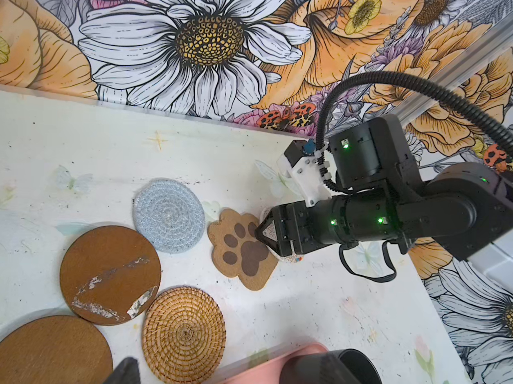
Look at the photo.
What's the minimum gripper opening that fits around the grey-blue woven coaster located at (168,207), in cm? 10.4
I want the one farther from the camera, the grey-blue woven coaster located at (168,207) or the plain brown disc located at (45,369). grey-blue woven coaster
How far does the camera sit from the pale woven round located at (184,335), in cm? 33.6
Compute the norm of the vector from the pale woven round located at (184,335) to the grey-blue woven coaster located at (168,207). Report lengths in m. 0.163
